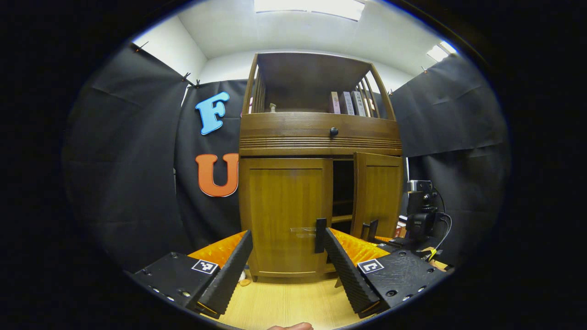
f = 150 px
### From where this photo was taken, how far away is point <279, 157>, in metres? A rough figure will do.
0.40 metres

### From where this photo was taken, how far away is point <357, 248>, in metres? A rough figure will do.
0.09 metres

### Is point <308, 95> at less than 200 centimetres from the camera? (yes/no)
yes

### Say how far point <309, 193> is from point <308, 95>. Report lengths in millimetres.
737 millimetres

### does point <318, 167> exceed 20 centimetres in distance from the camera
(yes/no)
yes

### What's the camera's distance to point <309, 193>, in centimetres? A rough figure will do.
40 centimetres

